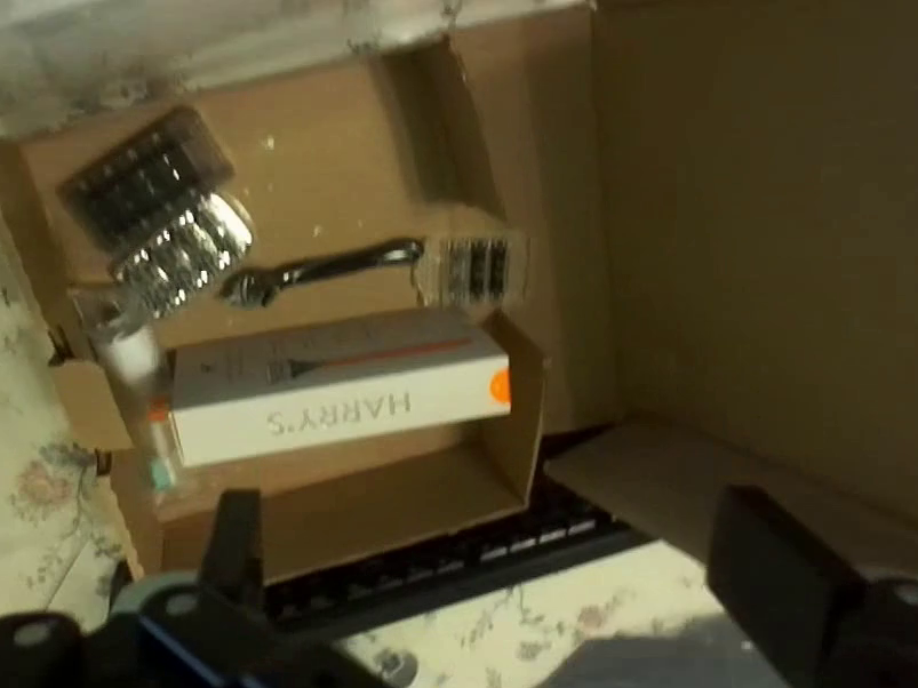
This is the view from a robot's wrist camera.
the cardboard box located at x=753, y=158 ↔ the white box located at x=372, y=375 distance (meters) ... 0.218
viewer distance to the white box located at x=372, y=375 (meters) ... 0.460
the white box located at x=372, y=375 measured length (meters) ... 0.186
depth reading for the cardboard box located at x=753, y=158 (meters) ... 0.411
